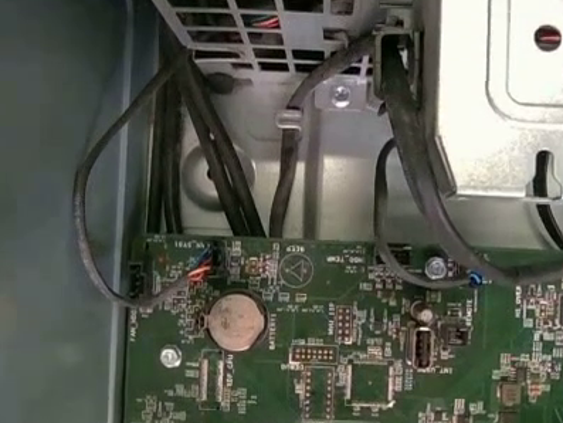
Comparing the surface at column 197, row 162 with the surface at column 105, row 196, the object at greater depth is the surface at column 197, row 162.
The camera is separated from the surface at column 240, row 280 by twenty centimetres.
A straight line from the surface at column 359, row 400 to the surface at column 477, row 396 would be four centimetres long.
The straight-line distance between the surface at column 105, row 196 and the surface at column 559, row 196 is fourteen centimetres.
The 3D distance between the surface at column 229, row 70 and the surface at column 240, row 280 comes to eight centimetres.
From where the picture was taken, the surface at column 229, row 70 is about twenty-two centimetres away.
